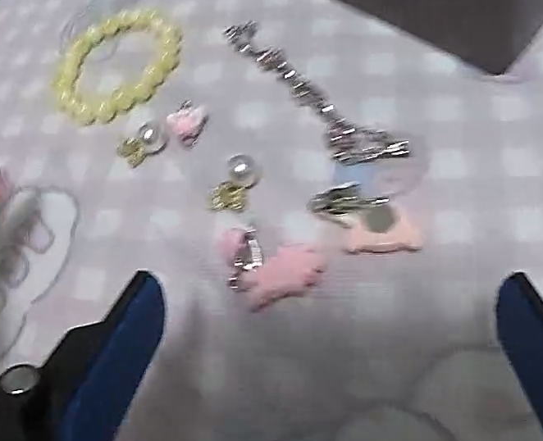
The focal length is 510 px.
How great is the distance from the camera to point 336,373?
138 mm

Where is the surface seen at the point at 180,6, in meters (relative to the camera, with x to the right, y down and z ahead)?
(-0.048, -0.106, 0.237)

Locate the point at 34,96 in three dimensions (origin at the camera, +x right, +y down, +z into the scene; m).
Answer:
(-0.119, -0.057, 0.228)

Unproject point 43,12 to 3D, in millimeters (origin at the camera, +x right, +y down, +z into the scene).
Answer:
(-143, -120, 268)

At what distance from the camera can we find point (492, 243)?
0.475 feet

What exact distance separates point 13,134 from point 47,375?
174 millimetres

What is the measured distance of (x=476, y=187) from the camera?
0.508ft

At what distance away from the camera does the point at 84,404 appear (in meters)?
0.078

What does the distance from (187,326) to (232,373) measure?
0.021 m

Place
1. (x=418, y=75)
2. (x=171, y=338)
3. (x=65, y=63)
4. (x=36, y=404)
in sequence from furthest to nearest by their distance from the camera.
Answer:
(x=65, y=63), (x=418, y=75), (x=171, y=338), (x=36, y=404)

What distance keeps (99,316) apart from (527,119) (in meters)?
0.164

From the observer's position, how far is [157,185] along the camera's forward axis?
184 millimetres

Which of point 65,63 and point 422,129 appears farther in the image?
point 65,63

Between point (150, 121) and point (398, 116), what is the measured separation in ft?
0.325

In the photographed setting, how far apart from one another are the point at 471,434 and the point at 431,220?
2.67 inches

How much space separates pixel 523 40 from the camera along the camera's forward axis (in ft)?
0.558

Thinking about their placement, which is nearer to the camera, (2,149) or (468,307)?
(468,307)

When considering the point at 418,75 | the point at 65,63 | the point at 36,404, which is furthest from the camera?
the point at 65,63

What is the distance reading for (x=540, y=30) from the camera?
7.00 inches

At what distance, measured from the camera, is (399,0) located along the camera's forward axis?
18.1 cm

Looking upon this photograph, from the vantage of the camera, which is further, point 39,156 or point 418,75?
point 39,156

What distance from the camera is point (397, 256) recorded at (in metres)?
0.150

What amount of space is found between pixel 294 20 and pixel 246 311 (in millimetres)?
131
